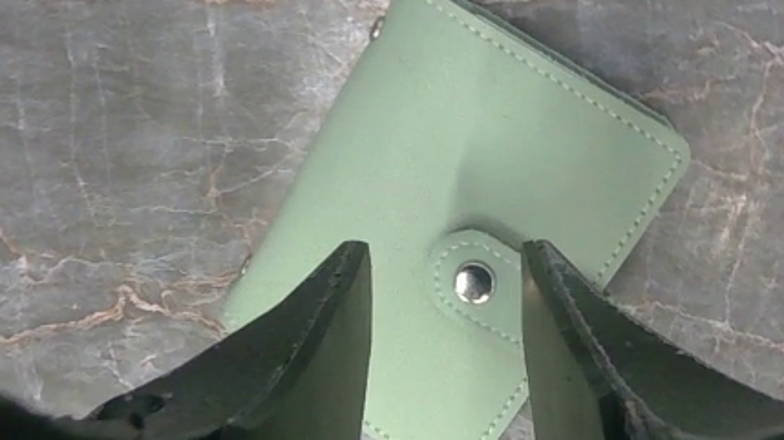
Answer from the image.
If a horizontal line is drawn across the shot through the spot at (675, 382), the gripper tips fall above it.
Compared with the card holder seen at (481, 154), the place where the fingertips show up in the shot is lower.
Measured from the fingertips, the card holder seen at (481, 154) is 4.1 cm away.
